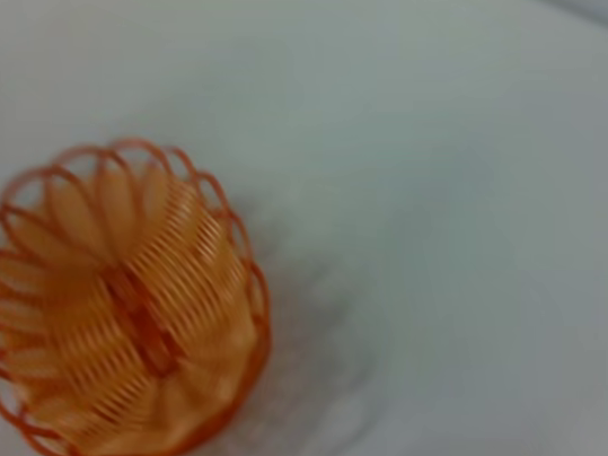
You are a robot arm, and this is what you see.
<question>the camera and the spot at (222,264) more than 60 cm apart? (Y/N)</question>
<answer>N</answer>
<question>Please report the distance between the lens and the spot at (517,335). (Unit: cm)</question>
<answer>Somewhere near 29.5 cm.</answer>
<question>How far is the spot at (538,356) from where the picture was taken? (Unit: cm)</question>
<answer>Roughly 28.7 cm from the viewpoint.</answer>
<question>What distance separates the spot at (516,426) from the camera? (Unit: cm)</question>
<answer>The spot at (516,426) sits about 27.1 cm away.</answer>
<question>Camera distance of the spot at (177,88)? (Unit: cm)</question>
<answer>The camera is 45.1 cm from the spot at (177,88).</answer>
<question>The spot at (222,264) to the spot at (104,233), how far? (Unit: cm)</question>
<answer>It's about 8.0 cm.</answer>
